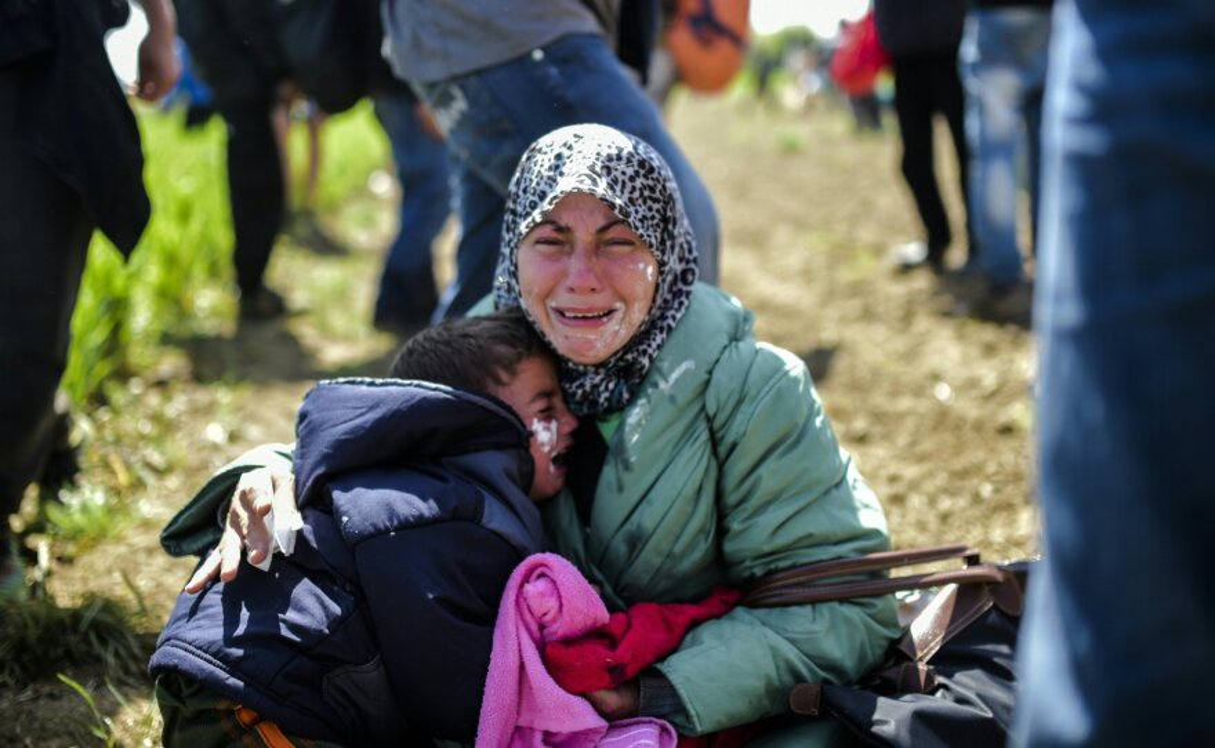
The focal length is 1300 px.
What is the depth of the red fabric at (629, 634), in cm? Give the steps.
Opposite edges: (553, 679), (739, 591)
Real size ≈ 31.9 cm
Size in pixels = √((739 - 553)² + (679 - 591)²) = 206 px
Depth = focal length × real size / size in pixels = 1300 × 31.9 / 206 = 201.3 cm
